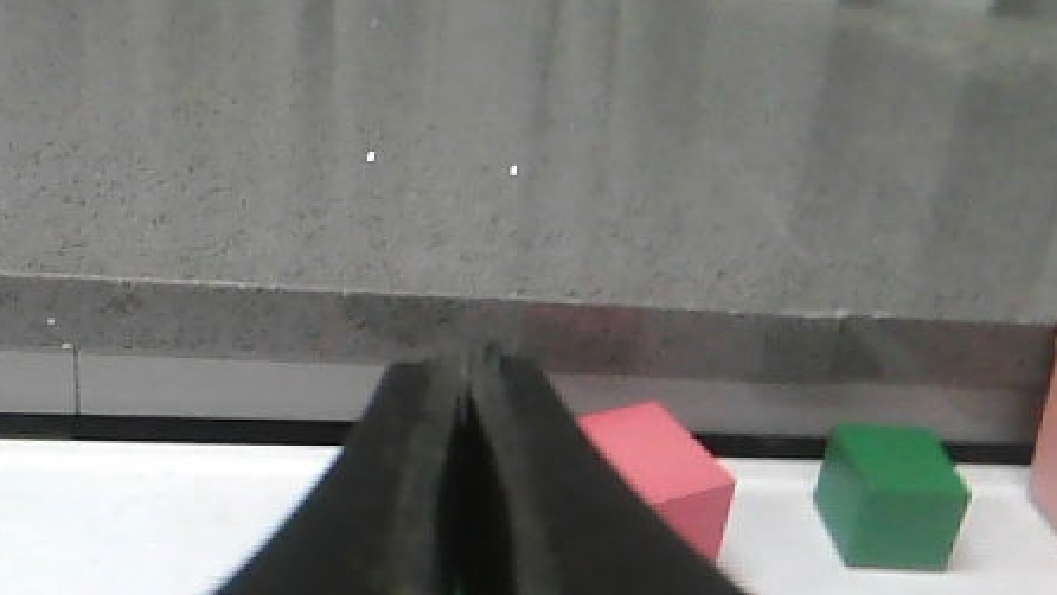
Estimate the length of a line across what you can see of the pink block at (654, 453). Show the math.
True size ~ 7.0 cm
Endpoints: (612, 411), (724, 523)
Apparent size = sqrt((724 - 612)**2 + (523 - 411)**2) = 158 px
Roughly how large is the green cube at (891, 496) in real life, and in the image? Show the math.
True size ~ 7.1 cm
Endpoints: (816, 492), (967, 502)
Apparent size = sqrt((967 - 816)**2 + (502 - 492)**2) = 151 px
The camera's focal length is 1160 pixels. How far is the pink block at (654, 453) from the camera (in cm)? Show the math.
Depth = focal length * true size / apparent size = 1160 * 7.0 / 158 = 51.4 cm
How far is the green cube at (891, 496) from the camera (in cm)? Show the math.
Depth = focal length * true size / apparent size = 1160 * 7.1 / 151 = 54.5 cm
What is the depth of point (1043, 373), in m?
0.60
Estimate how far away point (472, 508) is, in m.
0.11
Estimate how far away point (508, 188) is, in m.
0.68
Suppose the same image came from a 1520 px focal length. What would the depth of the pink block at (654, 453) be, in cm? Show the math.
Depth = focal length * true size / apparent size = 1520 * 7.0 / 158 = 67.3 cm
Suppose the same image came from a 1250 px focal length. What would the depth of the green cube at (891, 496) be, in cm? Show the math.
Depth = focal length * true size / apparent size = 1250 * 7.1 / 151 = 58.8 cm
